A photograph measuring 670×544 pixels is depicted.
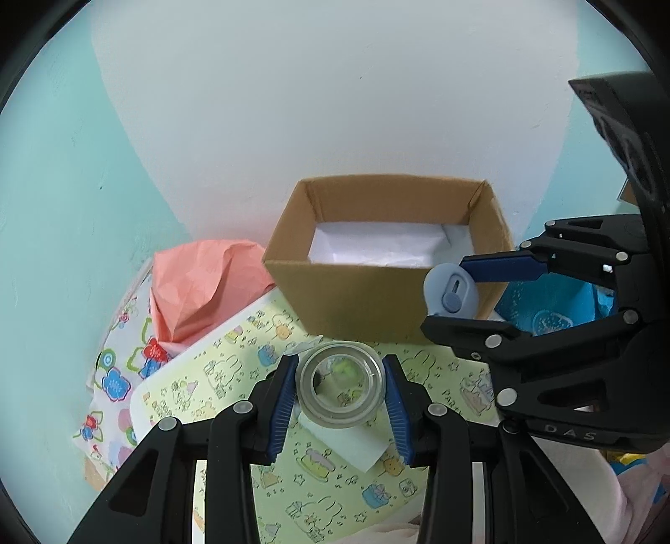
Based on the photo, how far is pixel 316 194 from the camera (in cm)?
30.2

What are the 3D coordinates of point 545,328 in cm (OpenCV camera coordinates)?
(25.9, 5.0, 23.9)

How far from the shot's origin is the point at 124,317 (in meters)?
0.448

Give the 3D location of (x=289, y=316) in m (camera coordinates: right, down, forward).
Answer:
(-0.068, 0.042, 0.367)

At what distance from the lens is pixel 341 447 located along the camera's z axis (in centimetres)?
23.8

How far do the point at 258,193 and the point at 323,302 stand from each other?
10.33 inches

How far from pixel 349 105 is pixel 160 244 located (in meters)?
0.536

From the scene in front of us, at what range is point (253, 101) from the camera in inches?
10.59

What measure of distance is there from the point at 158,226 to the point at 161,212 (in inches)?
2.08

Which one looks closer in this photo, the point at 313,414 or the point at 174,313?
the point at 313,414

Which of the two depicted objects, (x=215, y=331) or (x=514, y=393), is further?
(x=215, y=331)

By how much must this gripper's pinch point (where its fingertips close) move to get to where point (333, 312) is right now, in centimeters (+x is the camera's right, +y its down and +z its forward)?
(-0.3, -0.9, 14.1)

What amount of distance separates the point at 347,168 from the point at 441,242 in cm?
17.6

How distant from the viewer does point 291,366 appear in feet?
0.352

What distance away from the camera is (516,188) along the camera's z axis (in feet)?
1.097

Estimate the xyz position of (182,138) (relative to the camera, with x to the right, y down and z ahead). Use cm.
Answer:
(-24.7, -23.9, 30.6)

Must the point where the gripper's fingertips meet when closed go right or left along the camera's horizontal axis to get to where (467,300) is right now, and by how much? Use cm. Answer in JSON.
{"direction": "right", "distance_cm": 7.9}

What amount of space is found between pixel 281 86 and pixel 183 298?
0.342m

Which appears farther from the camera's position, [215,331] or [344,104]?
[215,331]

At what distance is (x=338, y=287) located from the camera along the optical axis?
22.9 cm

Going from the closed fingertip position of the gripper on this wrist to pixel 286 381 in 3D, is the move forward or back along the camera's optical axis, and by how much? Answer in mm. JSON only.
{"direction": "back", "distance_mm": 34}

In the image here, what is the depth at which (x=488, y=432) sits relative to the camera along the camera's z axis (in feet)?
0.214

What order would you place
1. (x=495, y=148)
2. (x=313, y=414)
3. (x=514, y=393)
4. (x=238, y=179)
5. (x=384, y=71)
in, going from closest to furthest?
(x=514, y=393), (x=313, y=414), (x=384, y=71), (x=495, y=148), (x=238, y=179)

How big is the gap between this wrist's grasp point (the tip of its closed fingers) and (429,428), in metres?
0.068

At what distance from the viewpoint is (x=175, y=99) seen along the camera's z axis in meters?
0.246

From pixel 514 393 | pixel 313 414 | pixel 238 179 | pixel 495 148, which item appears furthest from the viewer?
pixel 238 179

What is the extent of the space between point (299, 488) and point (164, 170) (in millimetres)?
535
